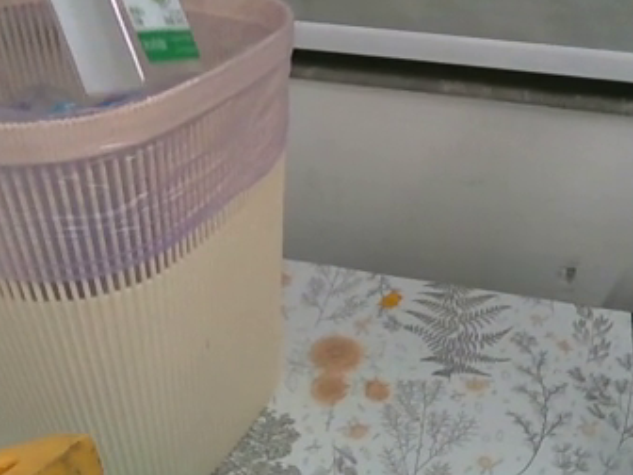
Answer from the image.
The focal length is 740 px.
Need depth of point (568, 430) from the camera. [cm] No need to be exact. 56cm
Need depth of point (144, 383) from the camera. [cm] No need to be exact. 45cm
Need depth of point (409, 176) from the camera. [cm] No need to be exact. 83cm
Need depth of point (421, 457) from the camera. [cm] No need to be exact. 55cm
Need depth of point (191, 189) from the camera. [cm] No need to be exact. 40cm
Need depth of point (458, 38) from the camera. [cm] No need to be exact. 70cm
